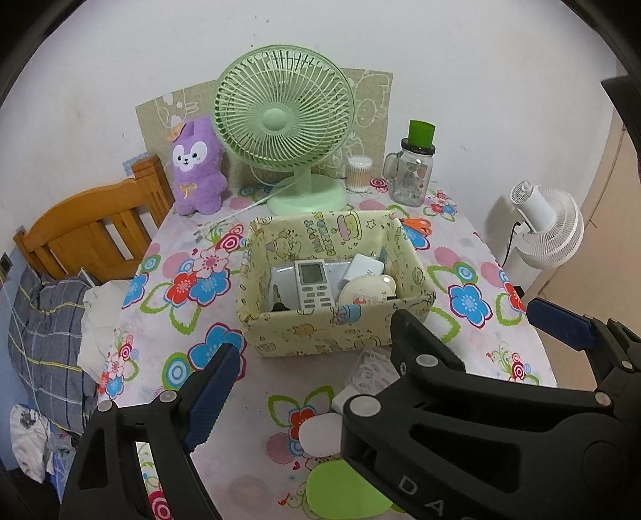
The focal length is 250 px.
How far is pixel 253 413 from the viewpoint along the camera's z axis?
24.5 cm

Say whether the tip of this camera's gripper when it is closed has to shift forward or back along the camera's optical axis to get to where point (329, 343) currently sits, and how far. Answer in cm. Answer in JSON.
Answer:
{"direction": "forward", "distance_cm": 13.6}

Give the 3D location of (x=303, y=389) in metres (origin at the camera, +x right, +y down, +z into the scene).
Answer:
(-0.023, 0.127, 0.267)

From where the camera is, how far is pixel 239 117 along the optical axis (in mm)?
280

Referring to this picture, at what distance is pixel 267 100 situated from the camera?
0.258m

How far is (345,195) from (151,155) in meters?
0.497

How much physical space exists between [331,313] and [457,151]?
2.061 ft

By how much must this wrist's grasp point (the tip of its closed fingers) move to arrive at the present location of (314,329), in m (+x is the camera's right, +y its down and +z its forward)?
(-0.008, 0.013, 0.100)

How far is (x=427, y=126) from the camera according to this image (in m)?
0.377

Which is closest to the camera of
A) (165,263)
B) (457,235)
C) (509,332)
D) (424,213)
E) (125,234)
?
(509,332)

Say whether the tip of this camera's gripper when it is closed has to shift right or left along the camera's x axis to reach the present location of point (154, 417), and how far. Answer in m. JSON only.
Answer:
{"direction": "left", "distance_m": 0.055}

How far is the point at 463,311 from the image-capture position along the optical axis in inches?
13.07

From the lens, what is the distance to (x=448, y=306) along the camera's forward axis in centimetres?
33.9

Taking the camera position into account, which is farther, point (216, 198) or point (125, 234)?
point (125, 234)

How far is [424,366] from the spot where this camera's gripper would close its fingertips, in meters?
0.071

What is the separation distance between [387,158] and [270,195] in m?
0.265

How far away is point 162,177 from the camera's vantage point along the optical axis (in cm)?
49.0

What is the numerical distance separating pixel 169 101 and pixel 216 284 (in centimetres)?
45.0

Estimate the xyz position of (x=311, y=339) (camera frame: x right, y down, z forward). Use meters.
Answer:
(-0.013, 0.063, 0.254)

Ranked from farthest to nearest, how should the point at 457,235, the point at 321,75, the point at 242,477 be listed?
1. the point at 457,235
2. the point at 321,75
3. the point at 242,477

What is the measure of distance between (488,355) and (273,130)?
442mm

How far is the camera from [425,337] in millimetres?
85

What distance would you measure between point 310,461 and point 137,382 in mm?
259

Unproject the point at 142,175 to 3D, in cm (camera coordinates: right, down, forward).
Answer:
(-44.7, -26.0, 44.7)

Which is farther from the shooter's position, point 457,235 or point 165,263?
point 457,235

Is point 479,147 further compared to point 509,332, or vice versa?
point 479,147

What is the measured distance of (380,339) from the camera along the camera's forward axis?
0.275m
